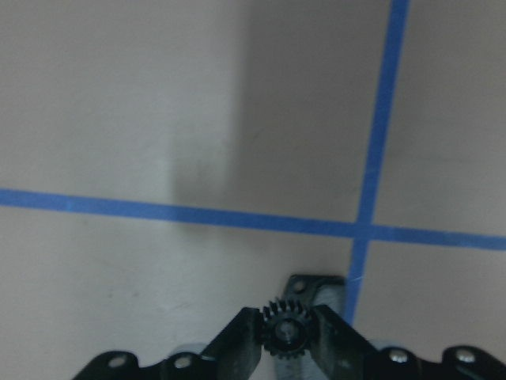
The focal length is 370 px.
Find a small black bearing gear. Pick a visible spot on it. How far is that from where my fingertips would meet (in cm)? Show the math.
Where the fingertips would meet: at (283, 323), depth ≈ 16.0 cm
Small black bearing gear: at (288, 324), depth ≈ 13.9 cm
Ahead = object depth - fingertip depth = 13.9 - 16.0 = -2.1 cm
Right of the fingertips ≈ 0.0 cm
Down from the fingertips ≈ -0.7 cm
Straight-line distance = sqrt(ahead^2 + right^2 + down^2) = sqrt((-2.1)^2 + 0.0^2 + (-0.7)^2) = 2.2 cm
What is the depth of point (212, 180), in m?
0.21
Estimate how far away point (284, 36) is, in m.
0.20
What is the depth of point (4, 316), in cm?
21.8
